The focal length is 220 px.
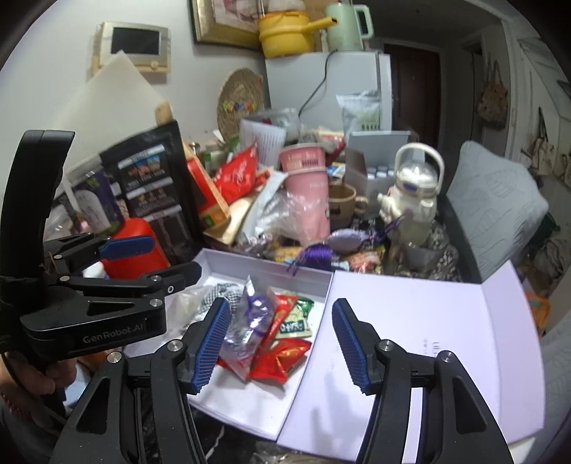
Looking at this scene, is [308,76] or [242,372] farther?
[308,76]

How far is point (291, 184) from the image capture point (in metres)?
0.355

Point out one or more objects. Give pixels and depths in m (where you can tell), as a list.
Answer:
- purple tassel [313, 255]: 0.305 m
- silver-purple snack packet [249, 322]: 0.240 m
- open white box [264, 268]: 0.329 m
- white kettle-shaped toy [409, 192]: 0.316 m
- grey cushion [493, 211]
- green-white packet [294, 322]: 0.283 m

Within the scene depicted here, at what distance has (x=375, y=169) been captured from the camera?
47.7cm

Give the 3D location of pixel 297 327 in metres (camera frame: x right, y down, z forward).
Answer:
(0.022, 0.112, 0.276)

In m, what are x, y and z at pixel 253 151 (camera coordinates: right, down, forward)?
(-0.060, -0.199, 0.442)

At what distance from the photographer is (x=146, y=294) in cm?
10.9

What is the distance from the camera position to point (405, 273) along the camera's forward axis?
26.4 cm

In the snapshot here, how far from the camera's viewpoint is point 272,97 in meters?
0.794

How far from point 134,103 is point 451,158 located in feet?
11.523

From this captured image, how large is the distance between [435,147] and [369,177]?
353.2 centimetres

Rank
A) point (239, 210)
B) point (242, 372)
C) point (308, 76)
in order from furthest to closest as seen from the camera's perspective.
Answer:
1. point (308, 76)
2. point (239, 210)
3. point (242, 372)

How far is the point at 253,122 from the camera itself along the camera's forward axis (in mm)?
438

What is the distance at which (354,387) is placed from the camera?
16.3cm

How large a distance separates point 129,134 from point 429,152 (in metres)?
0.595

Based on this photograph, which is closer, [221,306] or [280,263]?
[221,306]

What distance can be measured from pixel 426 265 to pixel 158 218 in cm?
41.3

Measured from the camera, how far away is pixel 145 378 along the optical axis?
61 mm
